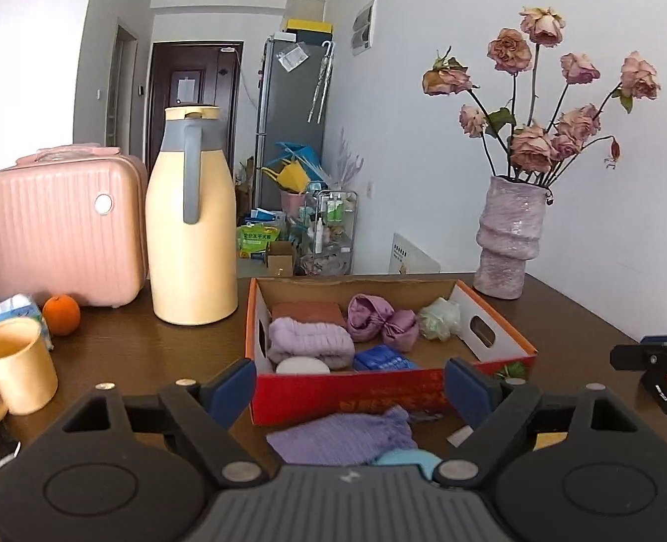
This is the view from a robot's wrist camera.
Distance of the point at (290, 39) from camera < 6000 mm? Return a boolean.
True
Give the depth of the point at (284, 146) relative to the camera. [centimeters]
~271 cm.
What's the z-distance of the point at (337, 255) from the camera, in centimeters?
~231 cm.
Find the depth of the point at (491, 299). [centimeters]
~71 cm.
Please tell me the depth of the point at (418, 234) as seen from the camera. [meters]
~1.52 m.
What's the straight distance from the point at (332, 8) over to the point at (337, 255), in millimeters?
~2374 mm.
